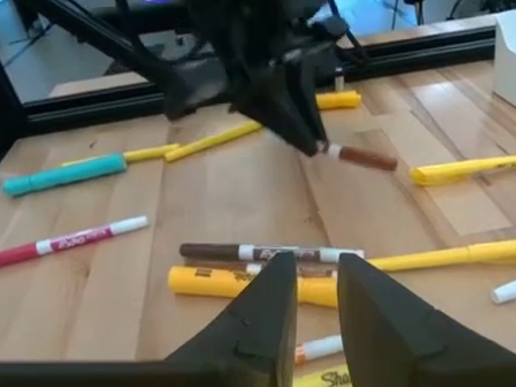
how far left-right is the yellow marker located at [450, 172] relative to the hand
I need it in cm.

Right 13.4 centimetres.

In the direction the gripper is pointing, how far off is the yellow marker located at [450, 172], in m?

0.254 metres.

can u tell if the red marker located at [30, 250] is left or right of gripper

Left.

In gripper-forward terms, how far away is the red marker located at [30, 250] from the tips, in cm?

21.5 centimetres.

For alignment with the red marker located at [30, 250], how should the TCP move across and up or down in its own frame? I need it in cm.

Left 21.0 centimetres / down 10.7 centimetres.

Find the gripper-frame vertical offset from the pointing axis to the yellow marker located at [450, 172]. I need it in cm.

Down 5.3 centimetres.

